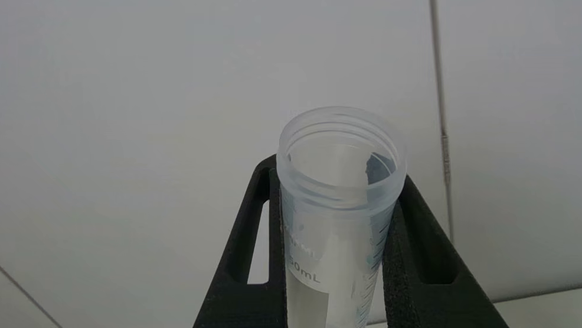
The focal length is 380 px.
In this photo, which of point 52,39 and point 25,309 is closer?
point 52,39

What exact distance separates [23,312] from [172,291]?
0.170 meters

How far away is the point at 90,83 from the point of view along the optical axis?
0.265 metres

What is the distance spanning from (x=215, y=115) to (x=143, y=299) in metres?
0.220

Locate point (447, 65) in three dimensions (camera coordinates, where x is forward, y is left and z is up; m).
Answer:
(0.257, -0.106, 0.066)

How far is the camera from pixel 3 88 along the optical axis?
0.267 meters

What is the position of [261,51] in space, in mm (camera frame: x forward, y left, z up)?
(253, 19, 73)

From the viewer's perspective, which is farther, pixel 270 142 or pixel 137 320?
pixel 137 320

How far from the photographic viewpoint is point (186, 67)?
0.259 metres

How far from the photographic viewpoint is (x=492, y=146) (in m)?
0.288

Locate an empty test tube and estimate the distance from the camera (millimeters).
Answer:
(337, 217), 95 millimeters

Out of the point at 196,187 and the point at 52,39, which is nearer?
the point at 52,39

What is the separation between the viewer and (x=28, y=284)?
370 mm

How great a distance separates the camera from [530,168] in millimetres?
298

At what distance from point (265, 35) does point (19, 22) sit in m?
0.157

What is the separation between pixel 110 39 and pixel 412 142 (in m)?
0.221

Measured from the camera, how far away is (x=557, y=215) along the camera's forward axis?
12.74 inches

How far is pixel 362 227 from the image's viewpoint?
98 mm
